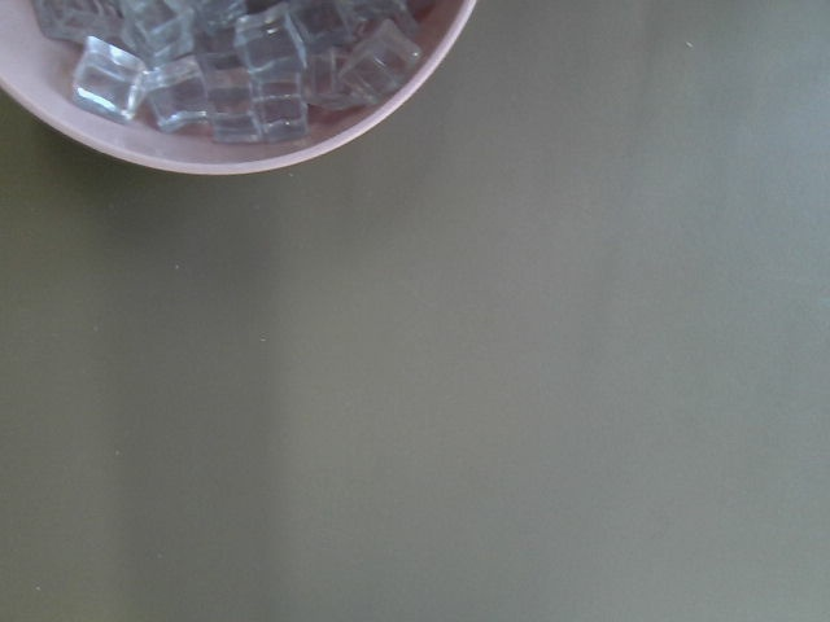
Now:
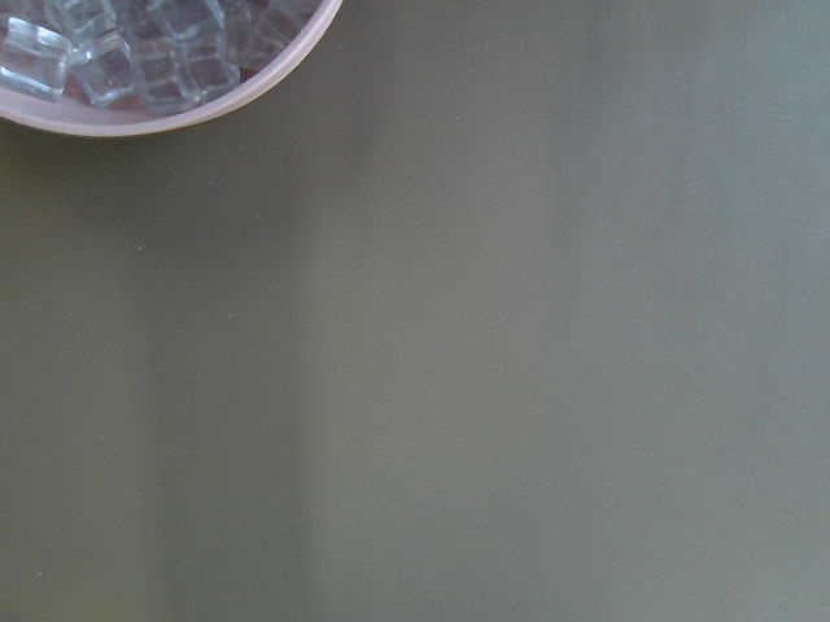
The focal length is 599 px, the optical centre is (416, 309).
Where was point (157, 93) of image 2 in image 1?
[226, 124]
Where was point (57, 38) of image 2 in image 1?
[130, 58]
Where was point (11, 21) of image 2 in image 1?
[90, 39]
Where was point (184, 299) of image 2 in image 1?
[219, 321]
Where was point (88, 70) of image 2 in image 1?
[160, 95]
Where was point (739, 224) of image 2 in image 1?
[759, 289]
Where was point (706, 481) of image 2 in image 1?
[705, 525]
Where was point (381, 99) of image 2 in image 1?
[436, 141]
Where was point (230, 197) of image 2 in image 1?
[275, 224]
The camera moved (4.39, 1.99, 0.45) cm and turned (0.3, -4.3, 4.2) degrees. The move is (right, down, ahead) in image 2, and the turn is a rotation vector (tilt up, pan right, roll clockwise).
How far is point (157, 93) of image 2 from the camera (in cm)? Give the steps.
Same point in image 1: (226, 124)
Lens distortion: small
Corrected for the turn = (226, 124) rotated by (-0.3, 4.3, -4.2) degrees = (262, 144)
Shift in x = 262 - 157 = 105 px
Pixels from centre = 262 - 416 = -154 px
Depth = (focal length × move right - pixels from centre × move ahead) / shift = (599 × 4.39 - (-154) × 0.45) / 105 = (2629.61 - (-69.3)) / 105 = 2698.91 / 105 = 25.7 cm
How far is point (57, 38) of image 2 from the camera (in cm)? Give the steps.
Same point in image 1: (130, 58)
Lens distortion: small
Corrected for the turn = (130, 58) rotated by (-0.3, 4.3, -4.2) degrees = (167, 89)
Shift in x = 167 - 57 = 110 px
Pixels from centre = 167 - 416 = -249 px
Depth = (focal length × move right - pixels from centre × move ahead) / shift = (599 × 4.39 - (-249) × 0.45) / 110 = (2629.61 - (-112.05)) / 110 = 2741.66 / 110 = 24.9 cm
